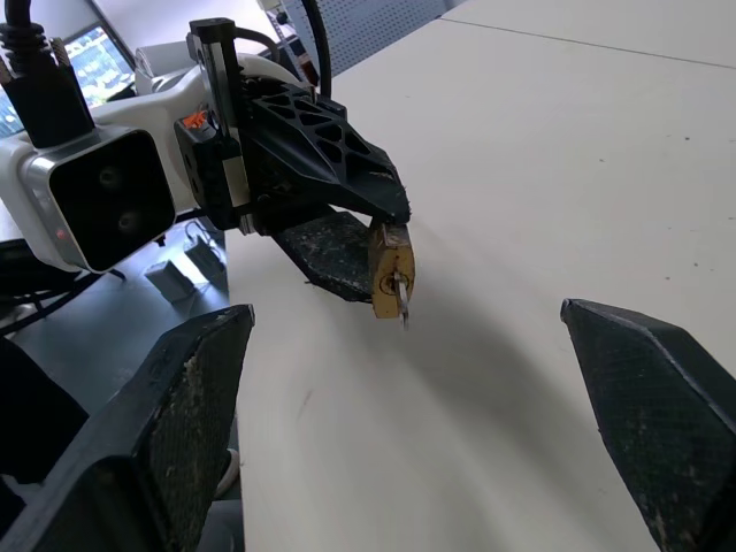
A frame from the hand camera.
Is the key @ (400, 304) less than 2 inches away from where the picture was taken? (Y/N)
N

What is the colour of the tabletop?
Off-white

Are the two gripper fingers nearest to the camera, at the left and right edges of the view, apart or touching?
Apart

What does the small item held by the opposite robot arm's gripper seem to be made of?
Metal, possibly brass

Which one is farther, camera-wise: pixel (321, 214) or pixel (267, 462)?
pixel (267, 462)

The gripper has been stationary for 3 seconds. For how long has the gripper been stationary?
The gripper has been stationary for 3 seconds.

